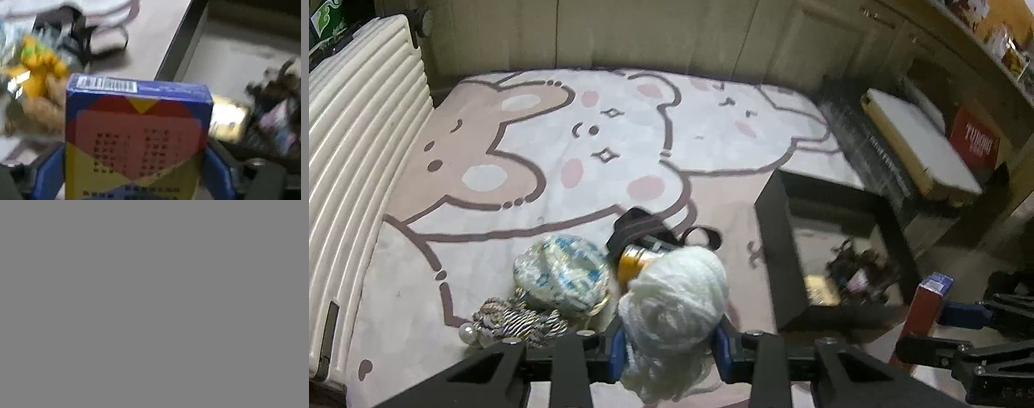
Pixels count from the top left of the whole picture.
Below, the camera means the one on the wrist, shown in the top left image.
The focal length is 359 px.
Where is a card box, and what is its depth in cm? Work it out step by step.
Location: (137, 157)
Opposite edges: (65, 158), (200, 169)
Size in pixels = √((200 − 65)² + (169 − 158)²) = 135 px
True size ≈ 4.5 cm
Depth = focal length × true size ÷ size in pixels = 359 × 4.5 ÷ 135 = 12.0 cm
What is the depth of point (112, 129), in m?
0.111
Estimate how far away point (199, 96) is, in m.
0.111
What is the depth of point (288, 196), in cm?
8.3
